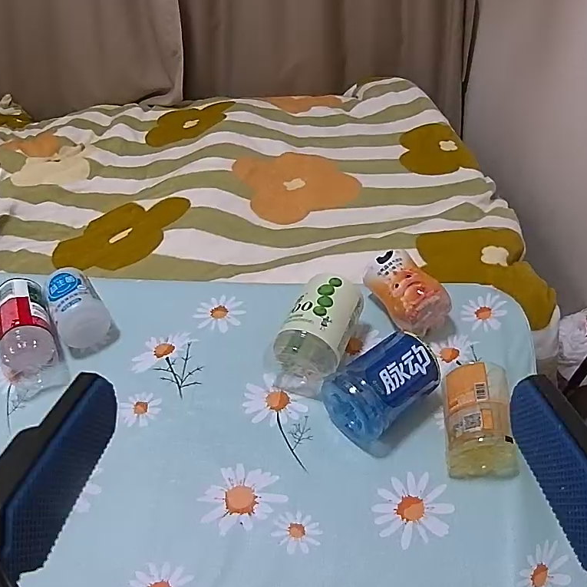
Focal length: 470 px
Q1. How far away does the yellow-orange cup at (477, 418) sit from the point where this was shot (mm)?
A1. Approximately 333 mm.

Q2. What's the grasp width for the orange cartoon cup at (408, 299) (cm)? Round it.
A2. Approximately 6 cm.

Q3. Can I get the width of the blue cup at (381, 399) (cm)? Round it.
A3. Approximately 6 cm.

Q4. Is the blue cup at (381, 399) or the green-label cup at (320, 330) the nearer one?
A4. The blue cup.

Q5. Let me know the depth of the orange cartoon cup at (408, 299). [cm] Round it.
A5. Approximately 45 cm.

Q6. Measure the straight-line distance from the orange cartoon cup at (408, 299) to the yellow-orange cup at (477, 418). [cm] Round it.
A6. Approximately 15 cm.

